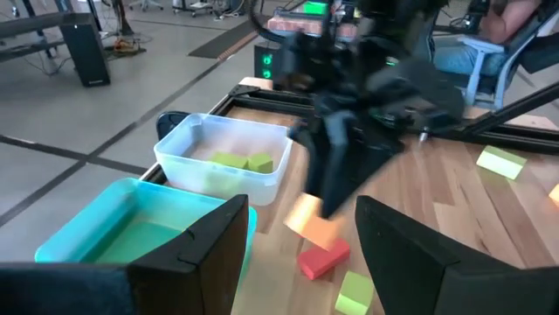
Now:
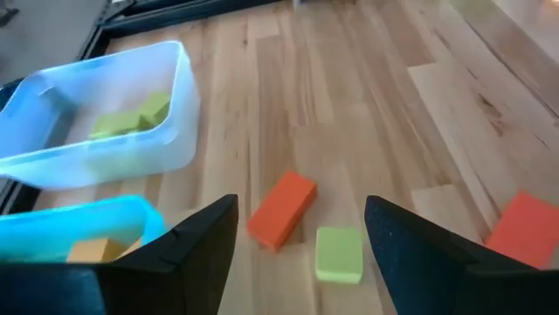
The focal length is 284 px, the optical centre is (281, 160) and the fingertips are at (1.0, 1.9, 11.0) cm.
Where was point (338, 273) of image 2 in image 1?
[351, 300]
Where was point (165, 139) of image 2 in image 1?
[266, 182]
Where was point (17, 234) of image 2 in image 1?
[150, 197]
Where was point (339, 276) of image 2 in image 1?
[350, 307]
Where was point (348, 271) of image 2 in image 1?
[358, 302]
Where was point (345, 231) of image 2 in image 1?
[364, 279]
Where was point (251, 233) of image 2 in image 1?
[301, 261]
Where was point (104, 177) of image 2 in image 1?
[210, 189]
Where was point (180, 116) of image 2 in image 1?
[279, 173]
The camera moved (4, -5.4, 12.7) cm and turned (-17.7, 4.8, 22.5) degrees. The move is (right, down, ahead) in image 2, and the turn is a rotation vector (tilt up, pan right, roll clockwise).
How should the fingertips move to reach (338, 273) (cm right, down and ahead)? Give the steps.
Match in image 1: (351, 300)
Lens distortion: small
Corrected for the turn = (351, 300) rotated by (17.7, -4.8, -22.5) degrees = (349, 175)
Parallax in y = 175 - 273 = -98 px
Pixels from centre = 175 - 160 = 15 px
Depth = (focal length * move down - pixels from centre * move ahead) / parallax = (284 * (-5.4) - 15 * 12.7) / (-98) = (-1533.6 - 190.5) / (-98) = -1724.1 / (-98) = 17.6 cm
Right of the camera = (x - centre x) * depth / focal length = (338 - 281) * 17.6 / 284 = 3.5 cm
Down from the camera = (y - centre y) * depth / focal length = (273 - 160) * 17.6 / 284 = 7.0 cm
From the fingertips = (right, down, depth) - fingertips = (3.5, 7.0, 17.6) - (1.0, 1.9, 11.0) = (2.5, 5.1, 6.6) cm
If I closed now, would that point be between the fingertips? no
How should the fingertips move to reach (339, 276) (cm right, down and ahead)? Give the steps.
Match in image 1: (350, 307)
Lens distortion: small
Corrected for the turn = (350, 307) rotated by (17.7, -4.8, -22.5) degrees = (350, 180)
Parallax in y = 180 - 276 = -96 px
Pixels from centre = 180 - 160 = 20 px
Depth = (focal length * move down - pixels from centre * move ahead) / parallax = (284 * (-5.4) - 20 * 12.7) / (-96) = (-1533.6 - 254) / (-96) = -1787.6 / (-96) = 18.6 cm
Right of the camera = (x - centre x) * depth / focal length = (339 - 281) * 18.6 / 284 = 3.8 cm
Down from the camera = (y - centre y) * depth / focal length = (276 - 160) * 18.6 / 284 = 7.6 cm
From the fingertips = (right, down, depth) - fingertips = (3.8, 7.6, 18.6) - (1.0, 1.9, 11.0) = (2.8, 5.7, 7.6) cm
If I closed now, would that point be between the fingertips? no
